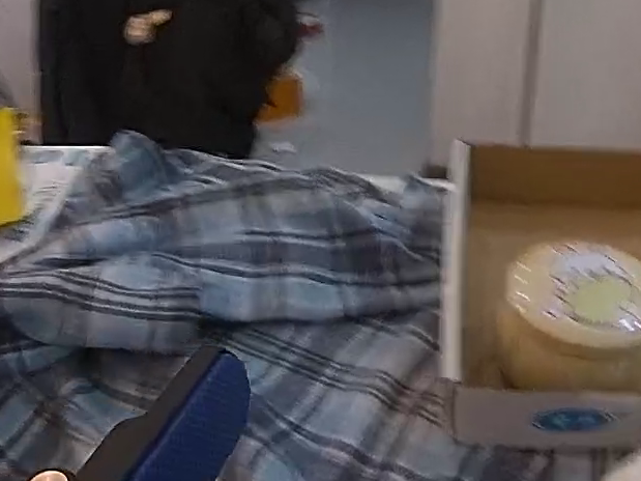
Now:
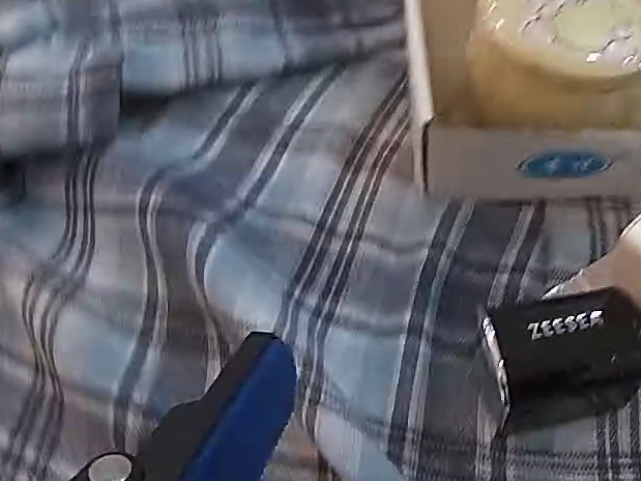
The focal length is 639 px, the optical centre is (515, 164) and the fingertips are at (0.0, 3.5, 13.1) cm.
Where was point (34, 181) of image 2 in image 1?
[111, 373]
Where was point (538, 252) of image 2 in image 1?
out of view
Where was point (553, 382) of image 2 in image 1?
out of view
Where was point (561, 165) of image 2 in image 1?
[569, 420]
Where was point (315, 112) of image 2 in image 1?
[363, 357]
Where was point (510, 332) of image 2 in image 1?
out of view
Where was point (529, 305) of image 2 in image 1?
out of view
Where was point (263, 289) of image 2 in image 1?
out of view
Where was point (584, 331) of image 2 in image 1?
out of view
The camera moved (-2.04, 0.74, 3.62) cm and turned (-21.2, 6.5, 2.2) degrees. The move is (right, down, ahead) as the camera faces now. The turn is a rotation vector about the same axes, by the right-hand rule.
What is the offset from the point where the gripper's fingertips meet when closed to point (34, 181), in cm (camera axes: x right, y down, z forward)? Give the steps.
Same point in image 1: (111, 373)
Lens distortion: too large to triangulate
Depth by eye ≈ 18.8 cm
Right of the camera ≈ -17.9 cm
Down from the camera ≈ 0.6 cm
From the fingertips = (right, down, depth) − fingertips = (-17.9, 0.6, 18.8) − (0.0, 3.5, 13.1) = (-17.9, -2.9, 5.7) cm
Between the fingers? no
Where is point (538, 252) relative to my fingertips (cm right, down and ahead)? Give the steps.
Same point in image 1: out of view, so can't triangulate
Depth by eye ≈ 21.1 cm
Right of the camera = (x − centre x) × depth / focal length = (538 − 515) × 21.1 / 639 = 0.8 cm
Down from the camera = (y − centre y) × depth / focal length = (252 − 164) × 21.1 / 639 = 2.9 cm
From the fingertips = (right, down, depth) − fingertips = (0.8, 2.9, 21.1) − (0.0, 3.5, 13.1) = (0.8, -0.6, 8.0) cm
Between the fingers? no
